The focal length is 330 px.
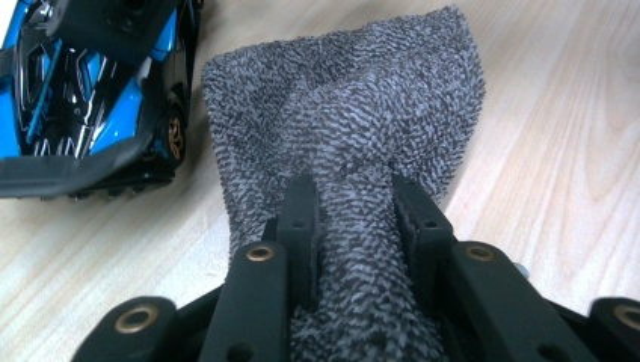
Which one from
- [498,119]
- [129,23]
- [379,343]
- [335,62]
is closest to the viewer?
[379,343]

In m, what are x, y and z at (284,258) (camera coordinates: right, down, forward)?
(-0.007, 0.016, 0.069)

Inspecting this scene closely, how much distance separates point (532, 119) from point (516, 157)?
2.6cm

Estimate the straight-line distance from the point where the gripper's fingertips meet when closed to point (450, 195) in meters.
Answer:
0.050

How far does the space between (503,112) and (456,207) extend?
6.0cm

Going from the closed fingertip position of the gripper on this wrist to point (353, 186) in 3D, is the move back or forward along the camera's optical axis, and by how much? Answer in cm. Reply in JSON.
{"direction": "back", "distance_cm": 2.5}

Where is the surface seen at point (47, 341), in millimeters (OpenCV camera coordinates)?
(-86, 51, 103)

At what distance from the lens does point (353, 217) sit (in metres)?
0.082

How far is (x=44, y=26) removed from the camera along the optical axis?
0.114m

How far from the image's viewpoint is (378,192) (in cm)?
8.8

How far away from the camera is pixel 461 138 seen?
0.116 m

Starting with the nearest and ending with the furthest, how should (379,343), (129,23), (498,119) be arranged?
1. (379,343)
2. (129,23)
3. (498,119)

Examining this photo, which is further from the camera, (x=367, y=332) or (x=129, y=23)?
(x=129, y=23)

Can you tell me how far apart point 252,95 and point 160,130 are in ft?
0.112

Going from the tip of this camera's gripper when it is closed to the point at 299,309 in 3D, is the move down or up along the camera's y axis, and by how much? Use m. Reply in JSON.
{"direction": "down", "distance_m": 0.021}

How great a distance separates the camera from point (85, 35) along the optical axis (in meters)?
0.092

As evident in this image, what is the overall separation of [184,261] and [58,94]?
7.0cm

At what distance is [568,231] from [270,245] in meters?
0.129

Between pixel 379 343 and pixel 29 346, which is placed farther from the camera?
pixel 29 346

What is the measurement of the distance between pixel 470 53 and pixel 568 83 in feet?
0.281

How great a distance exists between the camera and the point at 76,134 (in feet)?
0.341

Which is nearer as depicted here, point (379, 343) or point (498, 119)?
point (379, 343)

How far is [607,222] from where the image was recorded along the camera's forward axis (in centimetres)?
13.7

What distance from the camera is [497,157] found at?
5.77 inches

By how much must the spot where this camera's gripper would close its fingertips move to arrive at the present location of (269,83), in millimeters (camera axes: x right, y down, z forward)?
(-29, -44, 9)

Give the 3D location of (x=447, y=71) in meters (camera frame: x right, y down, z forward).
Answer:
(0.045, -0.039, 0.116)

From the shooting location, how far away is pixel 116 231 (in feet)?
0.390
